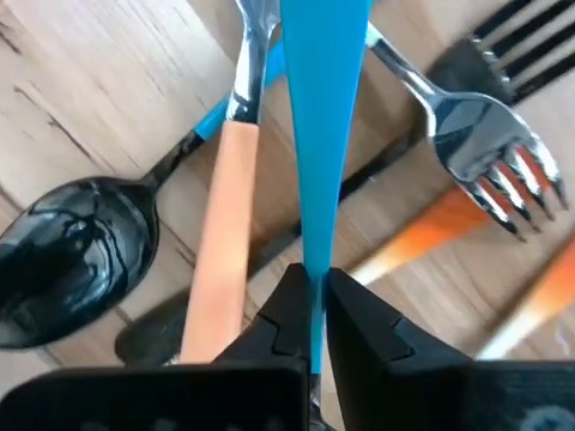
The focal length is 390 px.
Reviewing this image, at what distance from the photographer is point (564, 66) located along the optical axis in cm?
10.7

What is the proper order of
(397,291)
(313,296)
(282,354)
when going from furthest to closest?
(397,291)
(313,296)
(282,354)

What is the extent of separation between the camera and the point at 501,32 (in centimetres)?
10.5

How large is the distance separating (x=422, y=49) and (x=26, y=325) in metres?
0.143

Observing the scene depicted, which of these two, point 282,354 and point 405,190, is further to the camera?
point 405,190

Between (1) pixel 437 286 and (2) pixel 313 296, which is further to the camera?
(1) pixel 437 286

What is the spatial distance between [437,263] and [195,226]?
8.1cm

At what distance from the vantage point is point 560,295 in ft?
0.408

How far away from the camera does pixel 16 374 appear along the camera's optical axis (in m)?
0.158

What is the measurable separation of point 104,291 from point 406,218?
0.098m

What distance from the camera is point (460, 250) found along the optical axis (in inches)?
4.94

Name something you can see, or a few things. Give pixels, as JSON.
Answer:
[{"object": "teal-handled utensil", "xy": [320, 133]}]

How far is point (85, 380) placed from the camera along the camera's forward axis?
34 millimetres

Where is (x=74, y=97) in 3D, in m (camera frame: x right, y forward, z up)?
(-0.067, 0.122, 0.037)

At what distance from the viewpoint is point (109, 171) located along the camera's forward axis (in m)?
0.129

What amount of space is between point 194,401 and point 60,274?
0.102 m

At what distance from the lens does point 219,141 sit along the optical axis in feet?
0.373

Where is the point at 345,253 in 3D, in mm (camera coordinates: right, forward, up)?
(19, 130, -13)
